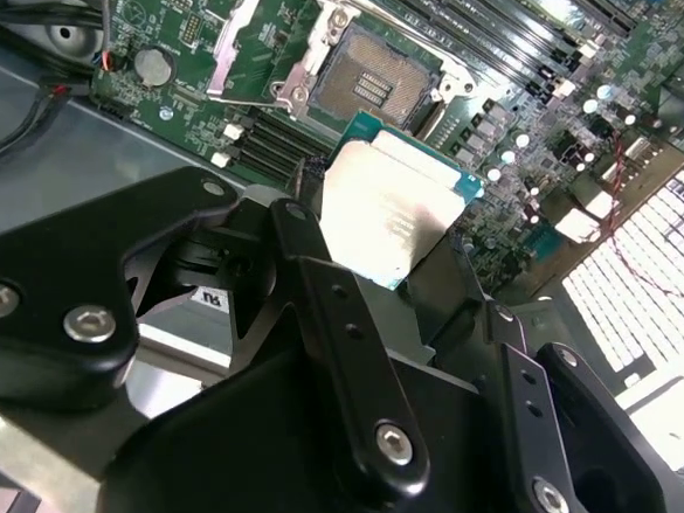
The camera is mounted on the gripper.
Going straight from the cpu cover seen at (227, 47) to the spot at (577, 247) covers 9 inches.
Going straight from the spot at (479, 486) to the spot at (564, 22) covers 10 inches.
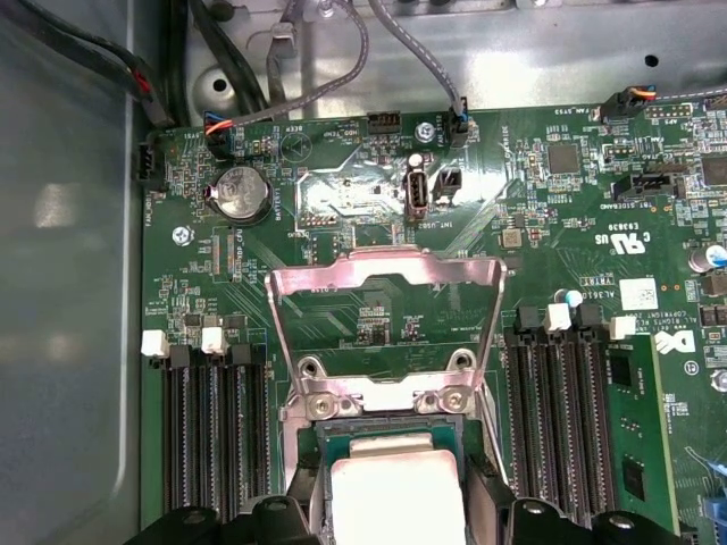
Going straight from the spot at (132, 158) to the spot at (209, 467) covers 5 inches.
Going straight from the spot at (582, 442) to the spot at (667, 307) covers 2 inches.
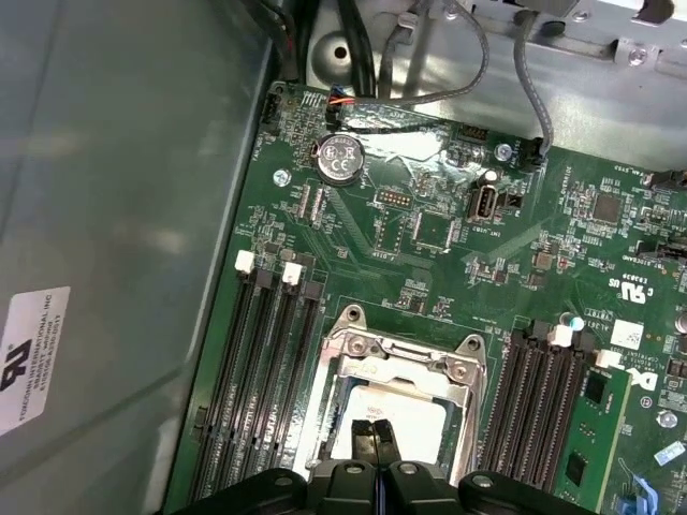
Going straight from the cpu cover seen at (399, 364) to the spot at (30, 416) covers 5 inches.
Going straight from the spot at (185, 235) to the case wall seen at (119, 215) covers 2 inches.
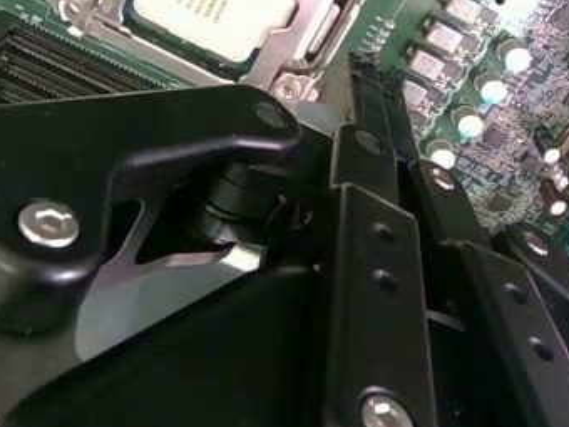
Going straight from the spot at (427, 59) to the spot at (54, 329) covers 6 inches.
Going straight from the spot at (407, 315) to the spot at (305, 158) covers 2 inches.
